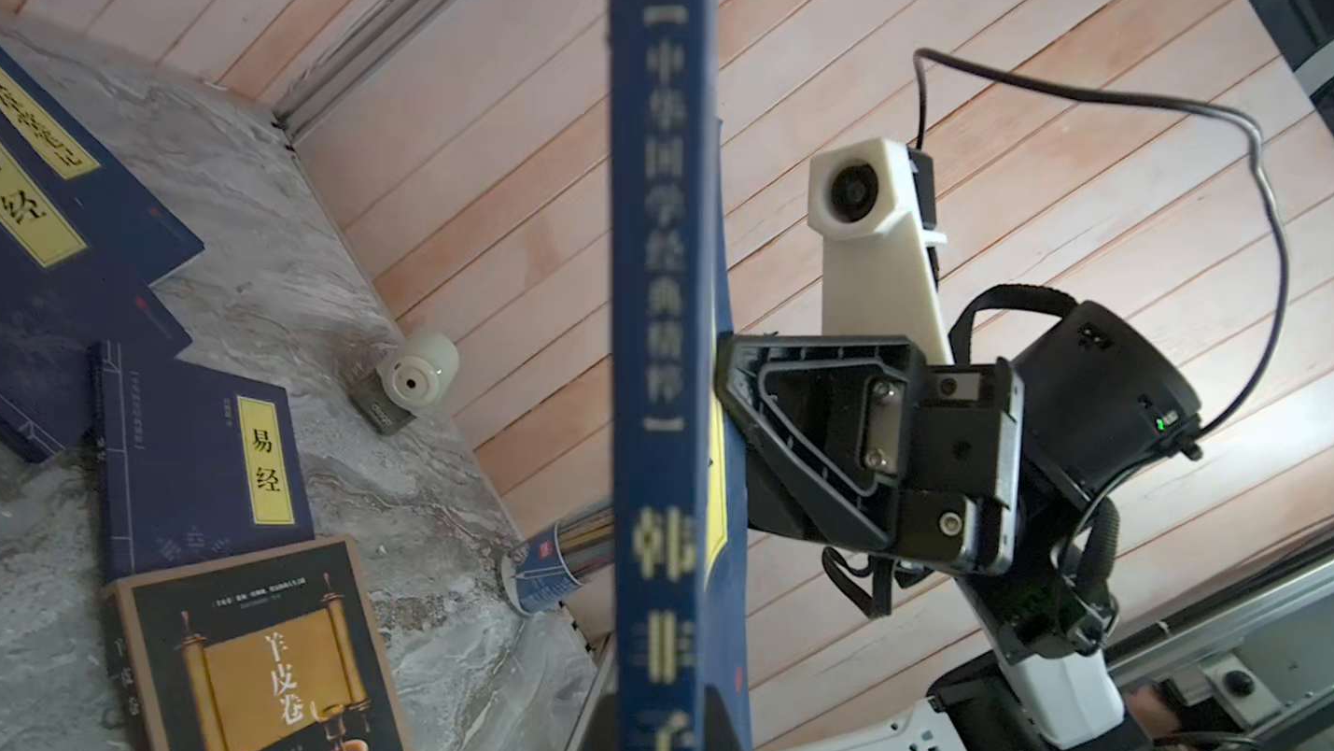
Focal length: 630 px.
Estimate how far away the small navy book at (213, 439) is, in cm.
40.9
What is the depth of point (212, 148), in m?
0.586
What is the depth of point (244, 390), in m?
0.450
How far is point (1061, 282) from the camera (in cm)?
67.5
